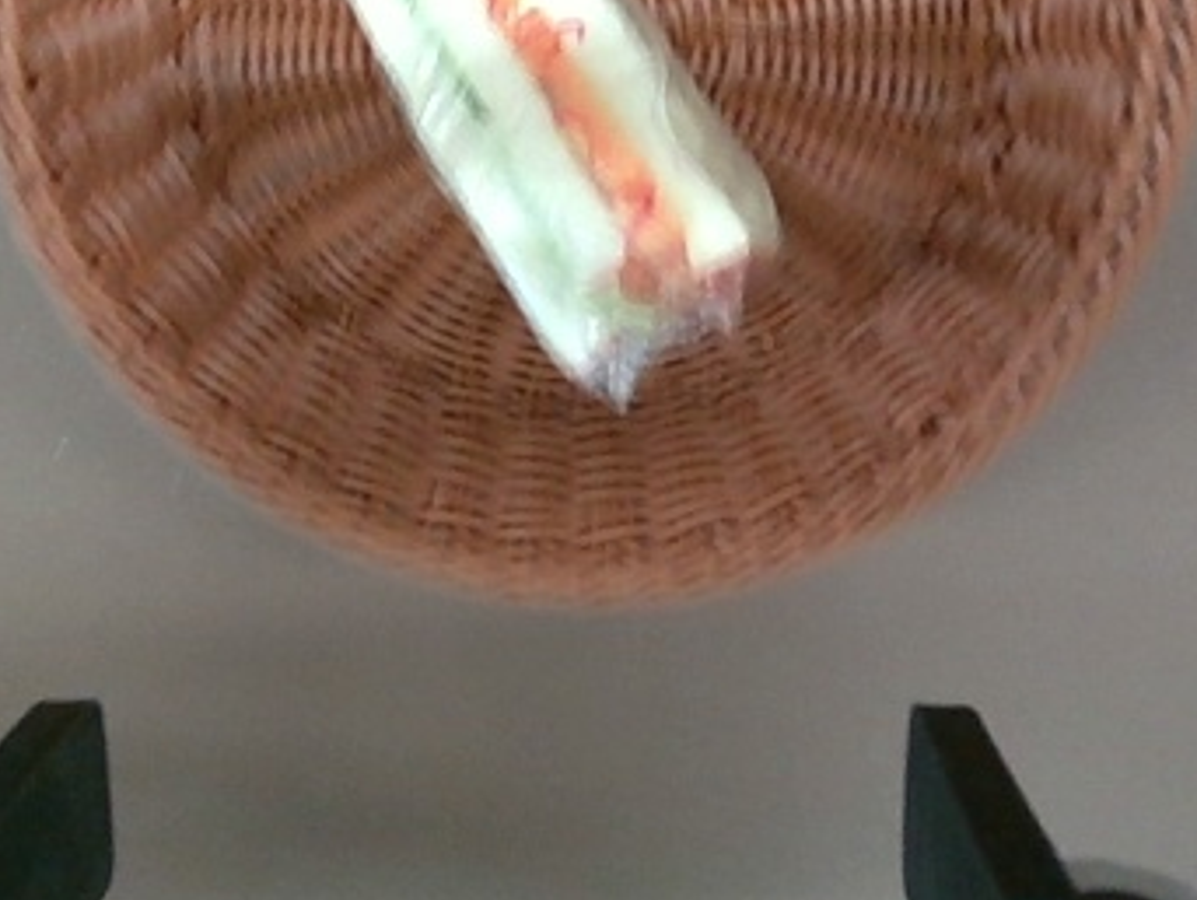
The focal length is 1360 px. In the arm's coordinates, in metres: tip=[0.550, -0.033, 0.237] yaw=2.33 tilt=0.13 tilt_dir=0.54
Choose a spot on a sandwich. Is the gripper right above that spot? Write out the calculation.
Sandwich: at (540, 96)
Spot straight below the gripper: (570, 383)
Error right in the image ≈ -0.006 m
Error up in the image ≈ 0.054 m
Image right, in the arm's axes = (cos(yaw), sin(yaw)) = (cos(2.33), sin(2.33)) = (-0.688, 0.725)
Image up, in the arm's axes = (-sin(yaw), cos(yaw)) = (-0.725, -0.688)
Move = error right × image right + error up × image up = -0.006 × (-0.688, 0.725) + 0.054 × (-0.725, -0.688) = (-0.035, -0.042) m
Goal = tip + move = (0.550, -0.033) + (-0.035, -0.042) = (0.515, -0.075) m
Length of the move = √((-0.035)² + (-0.042)²) = 0.055 m
Lined up (within 0.02 m)? 0.055 ≥ 0.02, so no
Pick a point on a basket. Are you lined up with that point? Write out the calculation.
Basket: at (82, 236)
Spot straight below the gripper: (570, 383)
Error right in the image ≈ -0.128 m
Error up in the image ≈ 0.012 m
Image right, in the arm's axes = (cos(yaw), sin(yaw)) = (cos(2.33), sin(2.33)) = (-0.688, 0.725)
Image up, in the arm's axes = (-sin(yaw), cos(yaw)) = (-0.725, -0.688)
Move = error right × image right + error up × image up = -0.128 × (-0.688, 0.725) + 0.012 × (-0.725, -0.688) = (0.079, -0.101) m
Goal = tip + move = (0.550, -0.033) + (0.079, -0.101) = (0.629, -0.134) m
Length of the move = √(0.079² + (-0.101)²) = 0.128 m
Lined up (within 0.02 m)? 0.128 ≥ 0.02, so no
